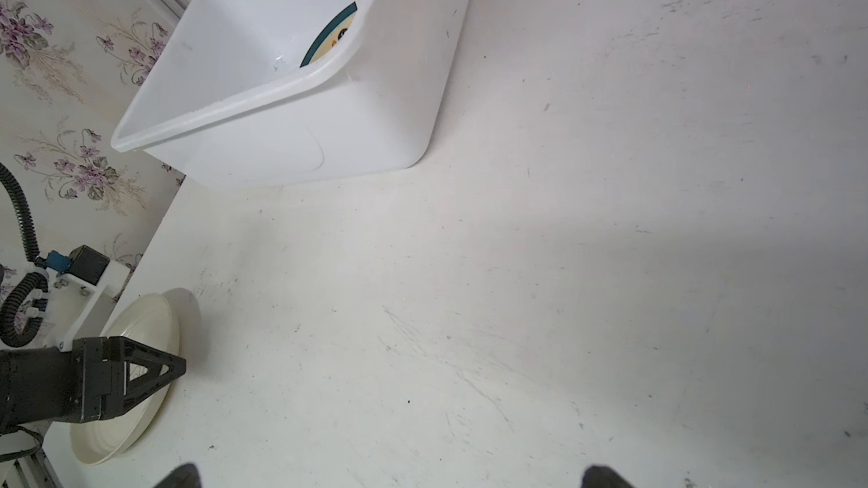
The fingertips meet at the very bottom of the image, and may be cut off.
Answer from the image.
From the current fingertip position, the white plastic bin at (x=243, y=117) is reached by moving 13.6 centimetres to the left, 3.7 centimetres up and 32.2 centimetres forward.
